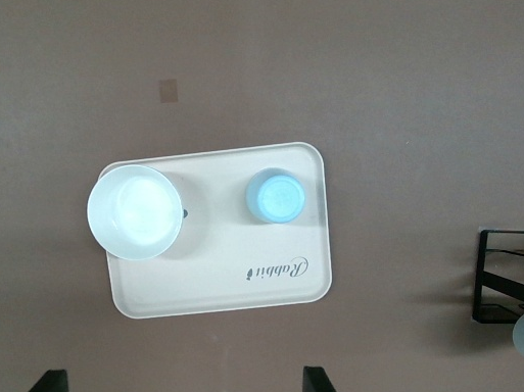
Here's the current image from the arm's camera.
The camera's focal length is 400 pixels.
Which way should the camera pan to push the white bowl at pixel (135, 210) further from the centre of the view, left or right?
right
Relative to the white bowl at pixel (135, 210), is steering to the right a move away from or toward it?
away from
